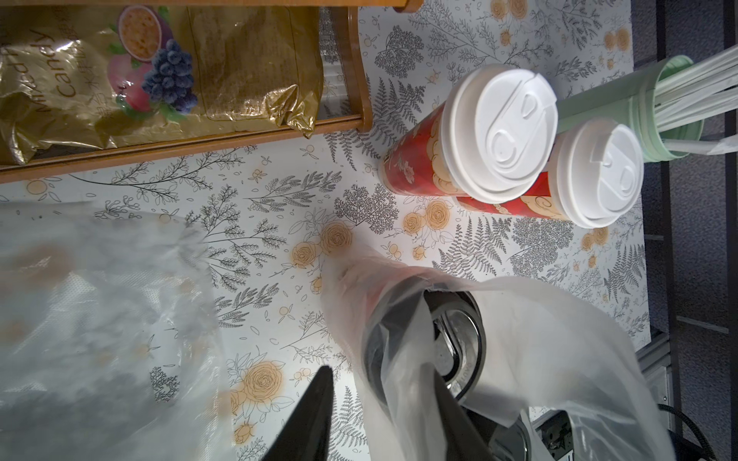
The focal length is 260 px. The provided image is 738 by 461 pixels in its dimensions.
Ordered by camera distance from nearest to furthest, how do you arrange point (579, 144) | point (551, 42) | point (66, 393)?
point (579, 144) < point (66, 393) < point (551, 42)

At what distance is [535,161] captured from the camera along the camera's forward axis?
0.18 m

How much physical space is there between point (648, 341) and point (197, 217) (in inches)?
34.44

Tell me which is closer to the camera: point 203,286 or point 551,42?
point 203,286

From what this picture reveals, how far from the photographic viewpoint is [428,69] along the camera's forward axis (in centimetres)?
34.9

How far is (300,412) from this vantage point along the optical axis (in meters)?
0.07

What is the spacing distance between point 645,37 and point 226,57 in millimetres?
798

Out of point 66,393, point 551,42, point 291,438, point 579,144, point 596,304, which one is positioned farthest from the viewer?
point 596,304

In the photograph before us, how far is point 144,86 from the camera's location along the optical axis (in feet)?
0.68

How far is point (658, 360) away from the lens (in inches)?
23.01

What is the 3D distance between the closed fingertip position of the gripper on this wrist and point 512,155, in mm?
156

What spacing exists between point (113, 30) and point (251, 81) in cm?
9.5

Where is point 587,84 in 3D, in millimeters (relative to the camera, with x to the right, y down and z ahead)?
(382, -241, 461)

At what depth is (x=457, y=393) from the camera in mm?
146

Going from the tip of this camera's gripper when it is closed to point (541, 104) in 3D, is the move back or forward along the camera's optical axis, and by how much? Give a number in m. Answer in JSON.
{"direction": "forward", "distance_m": 0.079}

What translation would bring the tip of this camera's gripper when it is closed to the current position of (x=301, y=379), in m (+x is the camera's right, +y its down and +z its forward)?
(-0.085, 0.118, 0.215)

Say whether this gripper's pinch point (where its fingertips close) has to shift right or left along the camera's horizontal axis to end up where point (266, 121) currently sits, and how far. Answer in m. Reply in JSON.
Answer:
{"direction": "left", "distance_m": 0.098}

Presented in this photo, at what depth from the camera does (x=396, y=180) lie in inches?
11.10

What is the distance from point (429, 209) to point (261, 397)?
297 millimetres

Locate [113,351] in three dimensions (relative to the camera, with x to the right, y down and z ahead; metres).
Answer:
(-0.247, 0.109, 0.247)

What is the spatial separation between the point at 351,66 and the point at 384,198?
14.4 centimetres

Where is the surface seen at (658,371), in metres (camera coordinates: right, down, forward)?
(0.648, 0.303, 0.587)

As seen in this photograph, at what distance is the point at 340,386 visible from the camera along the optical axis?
32.8cm

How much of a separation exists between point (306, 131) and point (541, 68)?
406 mm

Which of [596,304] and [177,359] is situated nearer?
[177,359]

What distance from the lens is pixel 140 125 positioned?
213 millimetres
